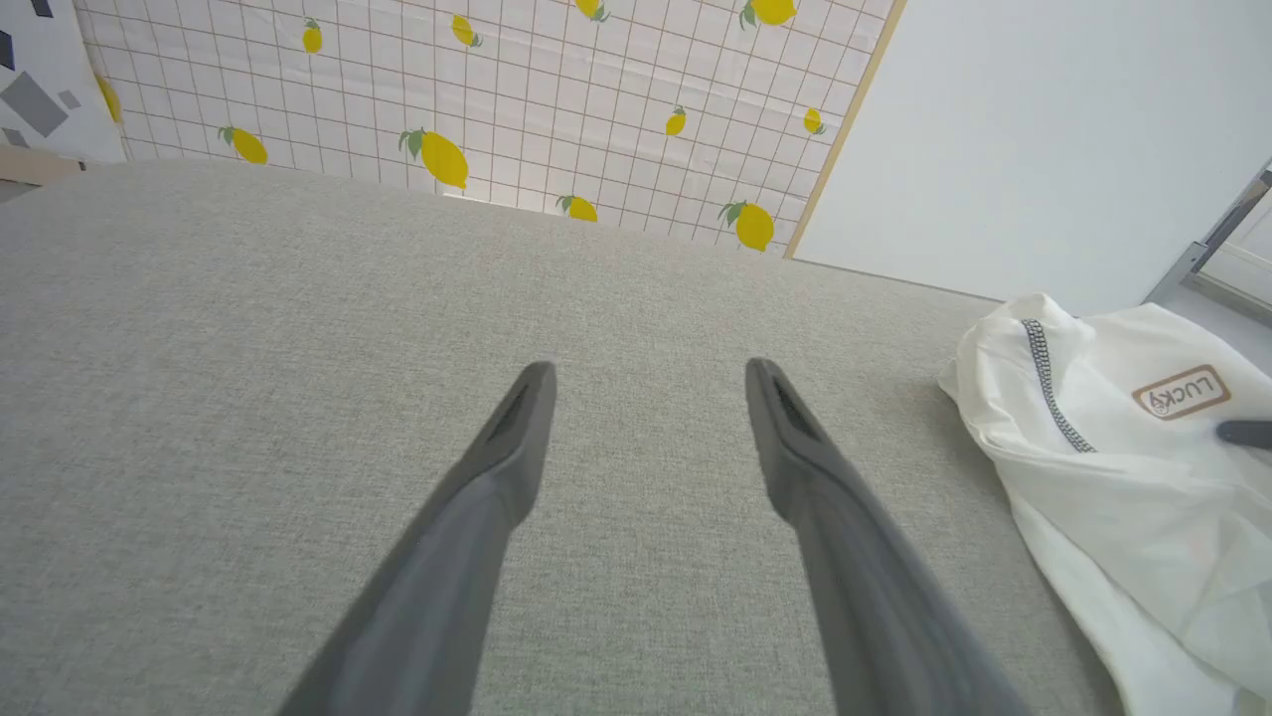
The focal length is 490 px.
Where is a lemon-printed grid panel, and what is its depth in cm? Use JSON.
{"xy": [497, 90], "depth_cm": 80.0}
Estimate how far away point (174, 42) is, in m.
0.730
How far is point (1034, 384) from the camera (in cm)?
25.8
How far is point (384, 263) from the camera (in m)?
0.296
